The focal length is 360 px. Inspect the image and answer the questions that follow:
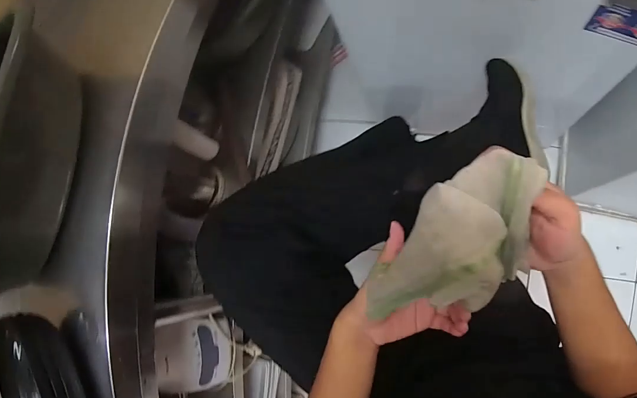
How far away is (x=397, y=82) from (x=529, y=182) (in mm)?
836

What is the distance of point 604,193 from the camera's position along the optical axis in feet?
2.69

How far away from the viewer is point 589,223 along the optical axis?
844 millimetres

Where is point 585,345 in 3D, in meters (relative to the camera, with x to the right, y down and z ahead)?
(0.253, 0.135, 0.255)

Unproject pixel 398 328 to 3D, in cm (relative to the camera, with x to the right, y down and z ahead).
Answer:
(8.6, 14.3, 37.5)

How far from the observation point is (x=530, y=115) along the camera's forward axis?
1.640 ft

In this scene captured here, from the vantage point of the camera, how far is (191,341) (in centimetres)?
55.0

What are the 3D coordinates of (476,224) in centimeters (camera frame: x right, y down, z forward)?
(10.5, 1.5, 22.5)

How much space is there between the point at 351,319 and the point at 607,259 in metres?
0.96

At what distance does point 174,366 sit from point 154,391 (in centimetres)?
13.1

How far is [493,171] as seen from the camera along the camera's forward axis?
0.24 metres

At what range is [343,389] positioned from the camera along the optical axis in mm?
357

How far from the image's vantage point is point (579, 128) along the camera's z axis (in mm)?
805

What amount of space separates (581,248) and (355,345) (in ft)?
0.83

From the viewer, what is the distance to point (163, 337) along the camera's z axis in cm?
50.2

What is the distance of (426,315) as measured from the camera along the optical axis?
37.6 cm

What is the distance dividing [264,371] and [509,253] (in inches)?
28.80
